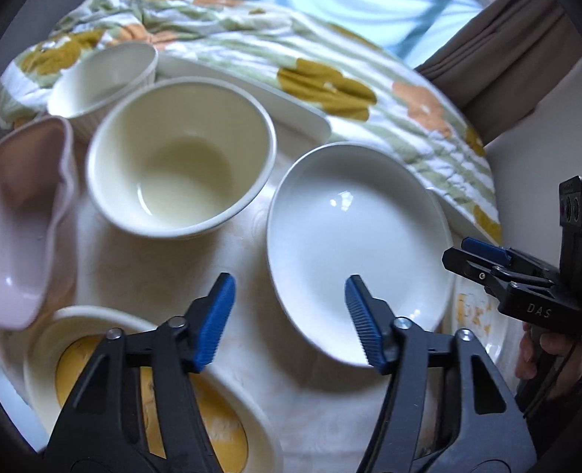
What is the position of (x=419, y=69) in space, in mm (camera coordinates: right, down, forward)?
(659, -833, 792)

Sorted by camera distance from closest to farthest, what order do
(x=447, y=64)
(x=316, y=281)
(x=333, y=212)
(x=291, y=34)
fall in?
1. (x=316, y=281)
2. (x=333, y=212)
3. (x=291, y=34)
4. (x=447, y=64)

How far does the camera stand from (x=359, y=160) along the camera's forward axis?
0.611 ft

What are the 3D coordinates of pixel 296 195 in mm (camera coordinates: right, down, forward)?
(4, -31, 171)

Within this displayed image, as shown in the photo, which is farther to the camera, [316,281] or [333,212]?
[333,212]

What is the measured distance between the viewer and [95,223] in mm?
128

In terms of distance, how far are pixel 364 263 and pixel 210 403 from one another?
0.533ft

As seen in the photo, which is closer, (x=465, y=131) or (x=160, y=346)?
(x=160, y=346)

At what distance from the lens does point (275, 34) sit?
531 mm

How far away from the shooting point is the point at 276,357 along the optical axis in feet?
0.48

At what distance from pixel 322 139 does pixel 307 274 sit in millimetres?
120

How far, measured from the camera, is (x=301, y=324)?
0.14 m

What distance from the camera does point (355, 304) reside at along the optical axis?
0.327ft

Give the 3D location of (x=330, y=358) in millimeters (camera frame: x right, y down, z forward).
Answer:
(30, 94, 156)

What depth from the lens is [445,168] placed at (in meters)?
0.59

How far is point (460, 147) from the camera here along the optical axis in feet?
2.21

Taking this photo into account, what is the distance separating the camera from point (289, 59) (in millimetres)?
494

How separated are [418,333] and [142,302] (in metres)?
0.16

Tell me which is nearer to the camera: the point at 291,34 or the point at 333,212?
the point at 333,212

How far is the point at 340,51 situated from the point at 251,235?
0.80m

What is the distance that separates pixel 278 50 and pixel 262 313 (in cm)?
68.6

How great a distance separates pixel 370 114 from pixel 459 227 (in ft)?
1.43

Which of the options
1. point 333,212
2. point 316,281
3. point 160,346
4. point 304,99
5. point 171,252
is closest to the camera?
point 160,346
